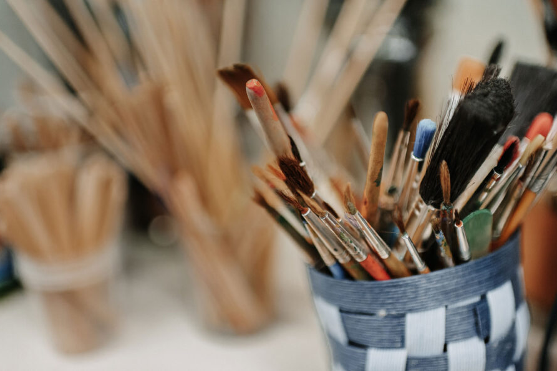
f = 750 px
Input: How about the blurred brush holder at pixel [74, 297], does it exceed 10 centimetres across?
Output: Nope.
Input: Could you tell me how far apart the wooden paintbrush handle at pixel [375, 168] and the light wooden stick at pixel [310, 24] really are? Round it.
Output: 27 centimetres.
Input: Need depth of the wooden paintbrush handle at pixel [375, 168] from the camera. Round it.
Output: 38 centimetres.
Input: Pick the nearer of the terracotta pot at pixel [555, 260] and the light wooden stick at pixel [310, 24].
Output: The terracotta pot.
